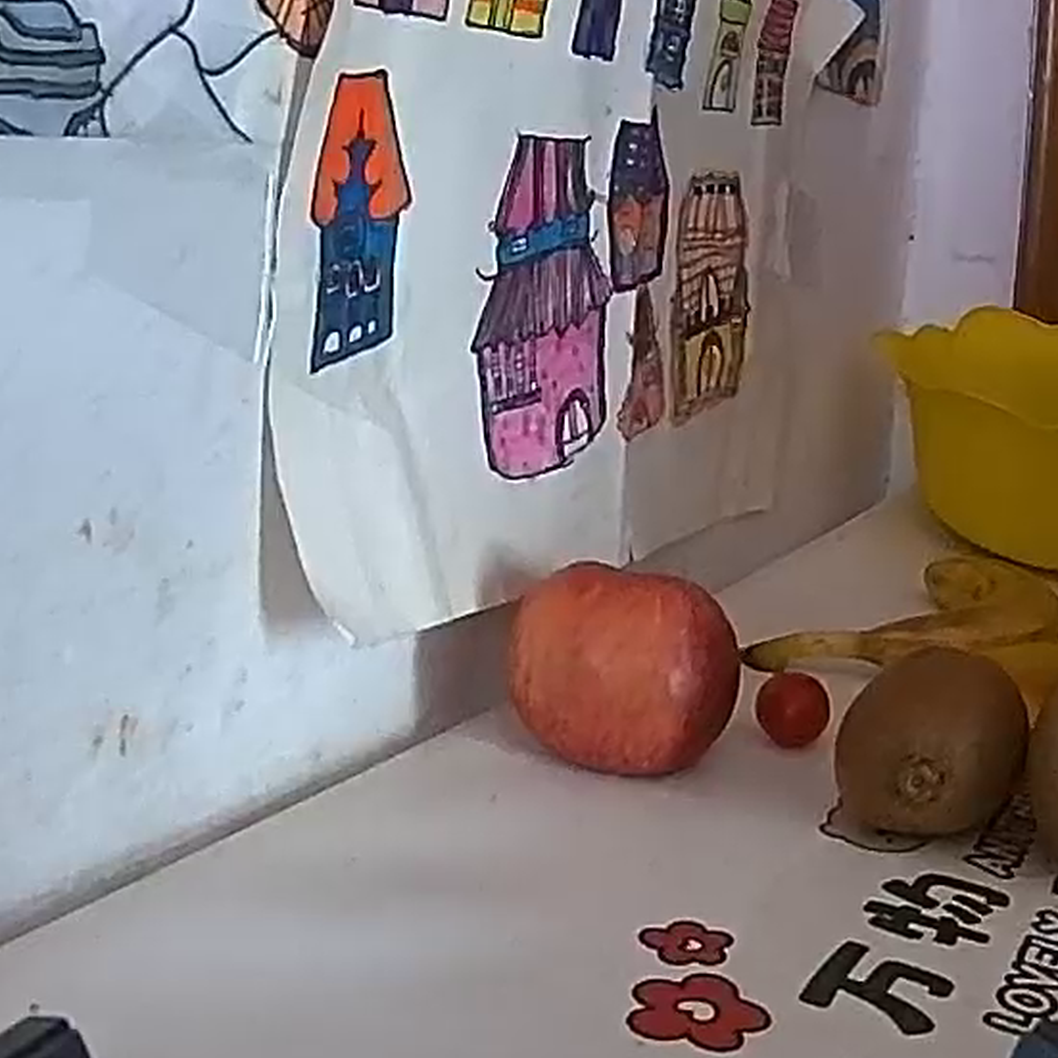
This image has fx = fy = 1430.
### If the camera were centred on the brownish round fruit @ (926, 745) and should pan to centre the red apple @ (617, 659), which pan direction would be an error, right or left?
right

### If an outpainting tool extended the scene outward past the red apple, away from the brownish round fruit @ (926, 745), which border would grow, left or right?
left

